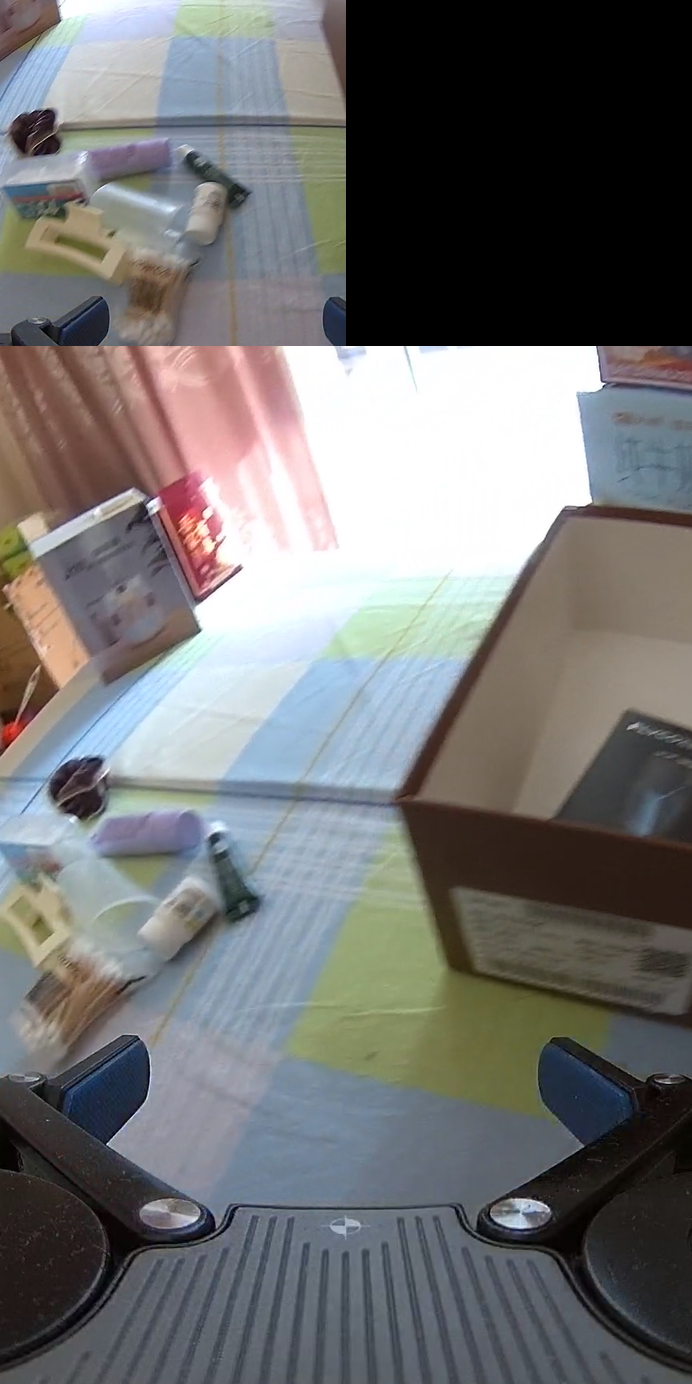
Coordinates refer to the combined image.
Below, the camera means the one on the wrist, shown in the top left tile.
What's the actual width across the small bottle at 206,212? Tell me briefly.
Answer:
About 2.9 centimetres across.
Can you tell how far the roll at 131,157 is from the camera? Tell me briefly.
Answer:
About 32.8 centimetres from the camera.
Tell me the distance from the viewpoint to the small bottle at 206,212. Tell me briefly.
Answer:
29.6 centimetres or so.
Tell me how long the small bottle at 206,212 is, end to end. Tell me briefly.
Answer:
Somewhere around 5.7 centimetres.
